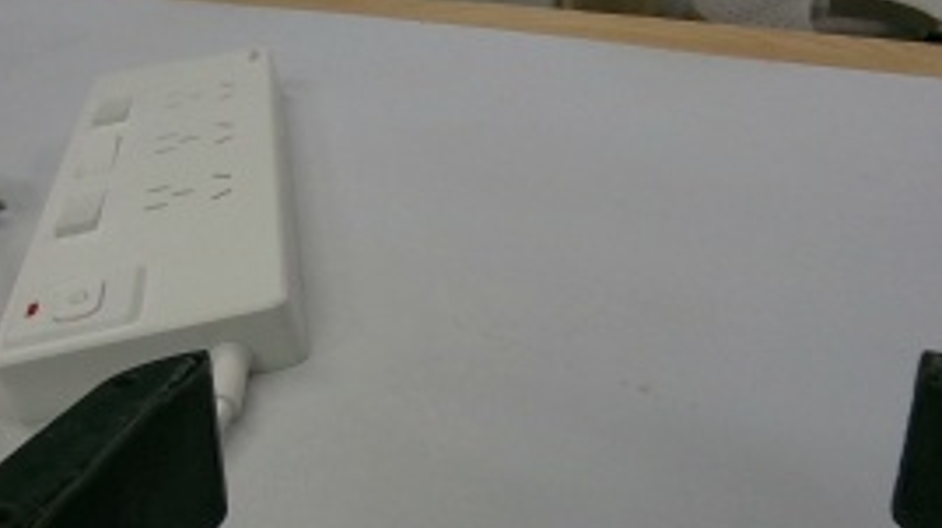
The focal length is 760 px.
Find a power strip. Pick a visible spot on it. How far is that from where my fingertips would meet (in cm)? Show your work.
Where the fingertips would meet: pixel (549, 376), depth ≈ 11.2 cm
Power strip: pixel (159, 277), depth ≈ 23.5 cm
Forward = object depth − fingertip depth = 23.5 − 11.2 = 12.3 cm
Right of the fingertips ≈ -11.1 cm
Down from the fingertips ≈ -2.3 cm
Total distance = √(forward² + right² + down²) = √(12.3² + (-11.1)² + (-2.3)²) = 16.7 cm
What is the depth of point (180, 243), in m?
0.249
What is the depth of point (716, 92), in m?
0.354
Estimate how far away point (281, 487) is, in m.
0.200
